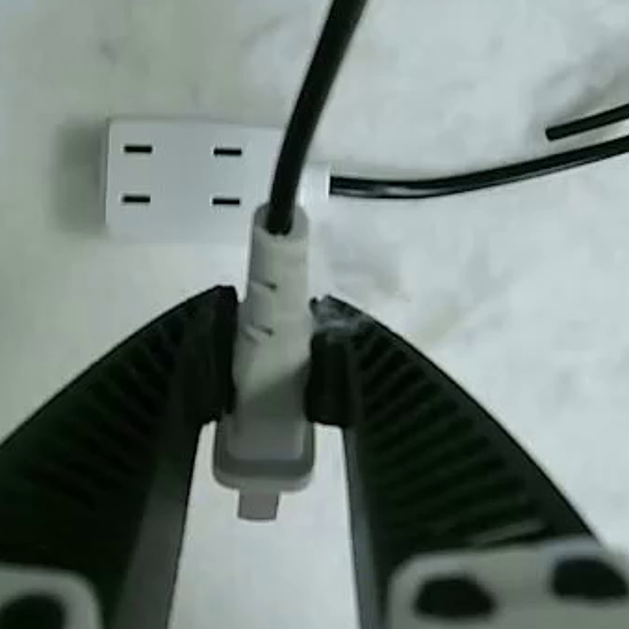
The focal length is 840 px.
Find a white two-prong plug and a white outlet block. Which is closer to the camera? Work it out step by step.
White two-prong plug: at (262, 409), depth ≈ 12.8 cm
White outlet block: at (192, 175), depth ≈ 22.3 cm
Depths: 12.8 < 22.3
Answer: white two-prong plug
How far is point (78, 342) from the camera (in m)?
0.219
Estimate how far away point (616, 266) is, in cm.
22.3
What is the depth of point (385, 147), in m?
0.225
